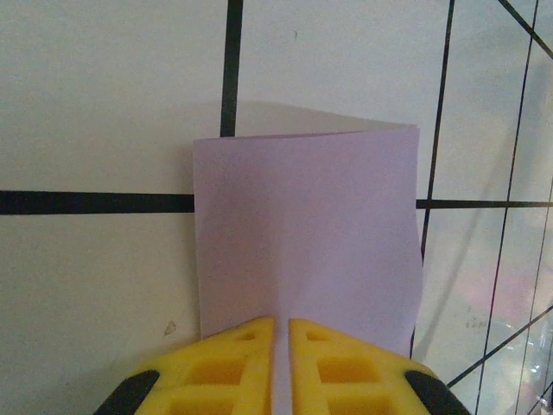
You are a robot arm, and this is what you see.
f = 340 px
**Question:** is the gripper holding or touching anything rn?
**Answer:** The fingertips are over the near part of a flat square piece, but it's not clear whether they're touching or gripping it.

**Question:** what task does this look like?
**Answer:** Possibly folding or picking up a flat piece

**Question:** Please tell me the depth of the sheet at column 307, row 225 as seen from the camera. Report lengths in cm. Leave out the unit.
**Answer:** 9.7

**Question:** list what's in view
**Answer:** A lilac square of paper or cloth, a whitish surface with black lines, and two yellow gripper fingers with black parts.

